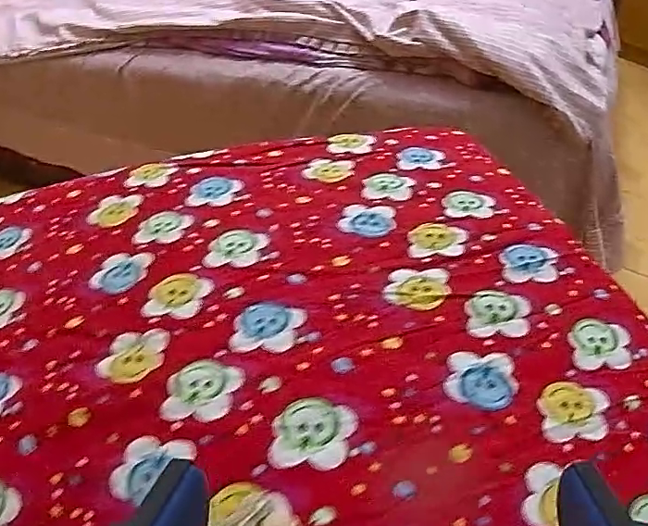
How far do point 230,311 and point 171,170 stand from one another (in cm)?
17.3

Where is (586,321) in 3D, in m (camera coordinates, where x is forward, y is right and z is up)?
(0.293, 0.146, -0.031)

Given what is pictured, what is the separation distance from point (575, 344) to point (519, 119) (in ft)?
2.03

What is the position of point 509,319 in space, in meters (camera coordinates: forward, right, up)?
(0.298, 0.101, -0.030)

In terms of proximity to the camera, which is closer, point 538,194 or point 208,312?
point 208,312

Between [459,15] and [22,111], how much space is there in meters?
1.10

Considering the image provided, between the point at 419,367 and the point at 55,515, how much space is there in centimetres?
18.7

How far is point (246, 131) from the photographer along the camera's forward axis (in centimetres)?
102.8

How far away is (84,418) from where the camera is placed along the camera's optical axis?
0.822ft

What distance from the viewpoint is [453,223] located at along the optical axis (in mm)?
371

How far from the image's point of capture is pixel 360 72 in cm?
92.3

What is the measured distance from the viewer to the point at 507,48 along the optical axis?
2.600 feet

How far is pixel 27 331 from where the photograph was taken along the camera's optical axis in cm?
30.0

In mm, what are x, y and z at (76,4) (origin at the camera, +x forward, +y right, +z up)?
(1312, -673, 698)

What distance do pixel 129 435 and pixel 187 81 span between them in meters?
0.91

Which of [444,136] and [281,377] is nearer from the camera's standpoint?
[281,377]

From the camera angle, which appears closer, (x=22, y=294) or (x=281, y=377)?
(x=281, y=377)

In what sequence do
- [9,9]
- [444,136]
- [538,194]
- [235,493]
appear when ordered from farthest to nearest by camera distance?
1. [9,9]
2. [538,194]
3. [444,136]
4. [235,493]

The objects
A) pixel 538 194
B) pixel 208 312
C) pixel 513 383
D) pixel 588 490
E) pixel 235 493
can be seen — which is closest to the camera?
pixel 588 490

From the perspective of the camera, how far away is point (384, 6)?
0.94 m

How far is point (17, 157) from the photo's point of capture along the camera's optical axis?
1.43 m

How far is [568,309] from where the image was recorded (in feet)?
0.99

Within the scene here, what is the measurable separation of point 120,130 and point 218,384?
104.5cm
